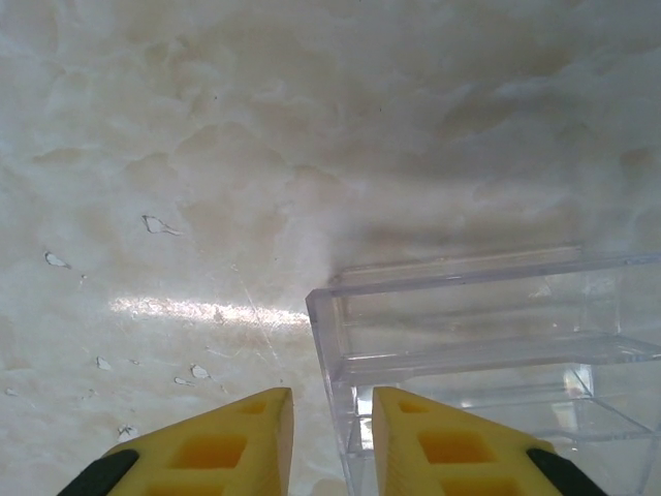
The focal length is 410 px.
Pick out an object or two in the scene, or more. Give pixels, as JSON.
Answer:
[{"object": "clear box", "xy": [485, 310]}]

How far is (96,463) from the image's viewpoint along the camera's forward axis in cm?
6.0

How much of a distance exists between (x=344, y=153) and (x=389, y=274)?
0.053m

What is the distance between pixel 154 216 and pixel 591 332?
0.192 m

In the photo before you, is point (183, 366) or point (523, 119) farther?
point (183, 366)

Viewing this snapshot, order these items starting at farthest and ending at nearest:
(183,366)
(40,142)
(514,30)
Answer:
1. (183,366)
2. (40,142)
3. (514,30)

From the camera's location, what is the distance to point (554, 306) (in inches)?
6.72

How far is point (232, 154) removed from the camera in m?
0.162

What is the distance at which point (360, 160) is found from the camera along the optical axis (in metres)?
0.159

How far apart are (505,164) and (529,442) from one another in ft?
0.384

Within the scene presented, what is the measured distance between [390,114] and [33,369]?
20.8 cm

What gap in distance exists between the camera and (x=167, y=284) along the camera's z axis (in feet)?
0.593

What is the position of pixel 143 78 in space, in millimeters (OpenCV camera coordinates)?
(-72, -67, 155)

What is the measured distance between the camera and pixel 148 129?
0.161 meters

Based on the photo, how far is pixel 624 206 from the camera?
0.515ft

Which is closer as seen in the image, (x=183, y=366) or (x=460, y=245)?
(x=460, y=245)

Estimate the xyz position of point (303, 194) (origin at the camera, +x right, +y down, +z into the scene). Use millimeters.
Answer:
(-11, -23, 165)

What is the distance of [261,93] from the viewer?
15.4 cm
